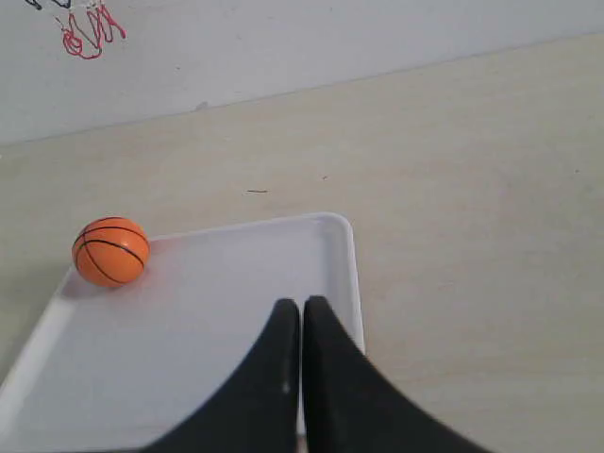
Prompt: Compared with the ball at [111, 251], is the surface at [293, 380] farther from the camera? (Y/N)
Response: N

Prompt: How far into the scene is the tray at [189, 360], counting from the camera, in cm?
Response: approximately 33.2 cm

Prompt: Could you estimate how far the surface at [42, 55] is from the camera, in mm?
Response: approximately 646 mm

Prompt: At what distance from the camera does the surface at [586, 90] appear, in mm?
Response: approximately 503 mm

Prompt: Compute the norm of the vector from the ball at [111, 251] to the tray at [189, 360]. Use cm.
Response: approximately 11.0 cm

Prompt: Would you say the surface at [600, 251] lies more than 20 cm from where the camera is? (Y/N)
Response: Y

